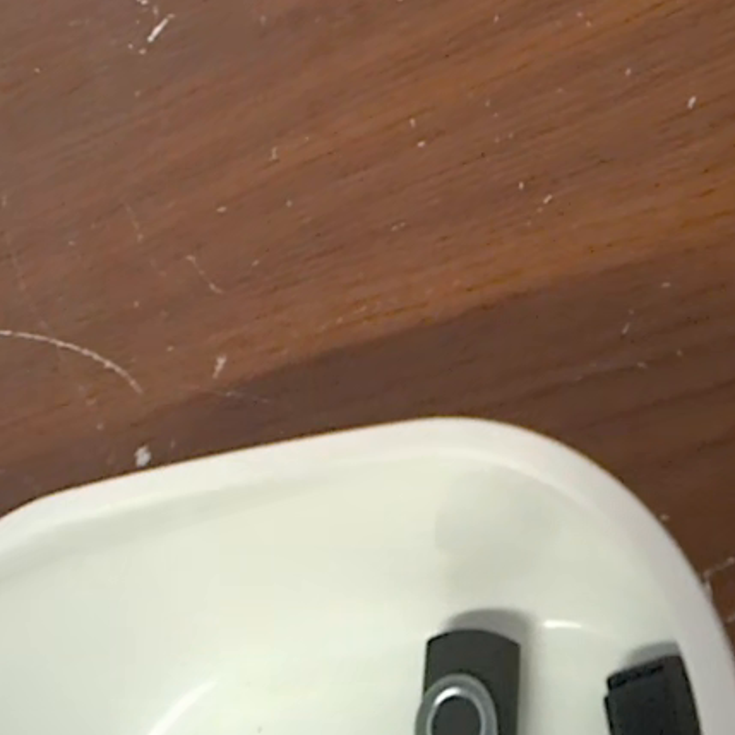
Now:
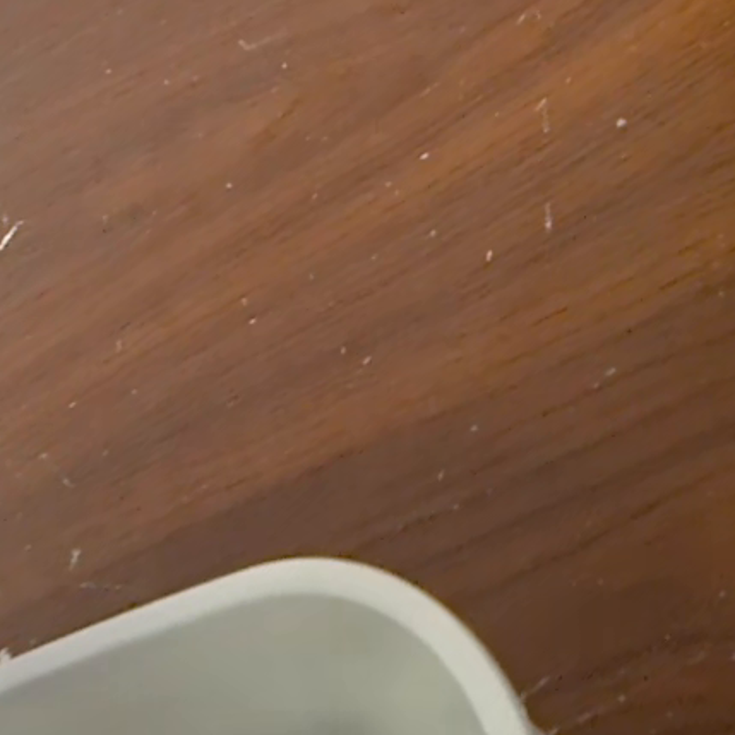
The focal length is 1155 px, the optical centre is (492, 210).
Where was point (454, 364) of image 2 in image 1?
[645, 214]
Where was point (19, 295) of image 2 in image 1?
[165, 92]
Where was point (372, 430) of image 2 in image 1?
[548, 274]
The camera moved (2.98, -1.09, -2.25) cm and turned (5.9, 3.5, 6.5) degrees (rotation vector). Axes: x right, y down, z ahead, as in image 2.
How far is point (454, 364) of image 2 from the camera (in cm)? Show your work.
Same point in image 1: (645, 214)
Lens distortion: small, but non-square pixels can throw off triangulation
Depth: about 28.8 cm
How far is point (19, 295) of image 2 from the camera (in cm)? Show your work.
Same point in image 1: (165, 92)
Lens distortion: small, but non-square pixels can throw off triangulation
Depth: about 37.4 cm
